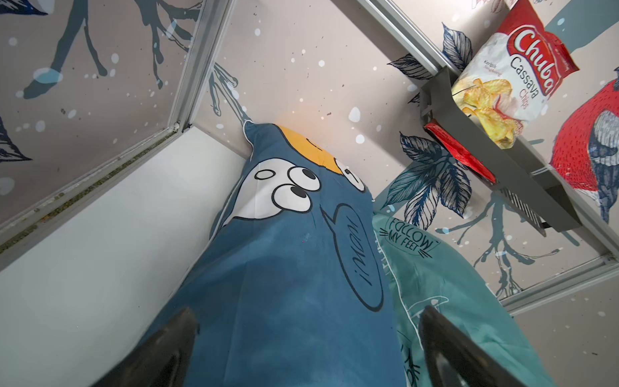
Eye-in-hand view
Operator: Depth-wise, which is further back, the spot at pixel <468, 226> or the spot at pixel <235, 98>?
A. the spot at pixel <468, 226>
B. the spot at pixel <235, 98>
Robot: A. the spot at pixel <468, 226>
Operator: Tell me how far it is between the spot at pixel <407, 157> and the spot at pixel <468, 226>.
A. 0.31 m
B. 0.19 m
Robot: A. 0.31 m
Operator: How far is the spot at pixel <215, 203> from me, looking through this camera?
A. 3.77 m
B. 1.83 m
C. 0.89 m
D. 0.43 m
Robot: D. 0.43 m
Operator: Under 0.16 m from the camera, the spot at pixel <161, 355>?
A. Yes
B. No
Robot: A. Yes
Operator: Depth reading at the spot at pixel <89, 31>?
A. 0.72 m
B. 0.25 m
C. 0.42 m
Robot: B. 0.25 m
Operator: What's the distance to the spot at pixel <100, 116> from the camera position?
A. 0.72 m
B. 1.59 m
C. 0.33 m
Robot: C. 0.33 m
